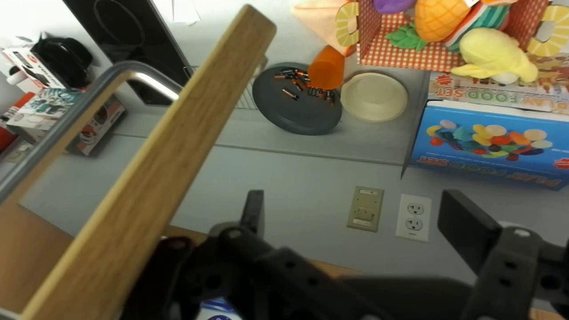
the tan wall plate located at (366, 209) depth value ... 811mm
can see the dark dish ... yes
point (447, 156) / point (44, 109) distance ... 1293mm
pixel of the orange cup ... (326, 68)
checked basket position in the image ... (382, 55)
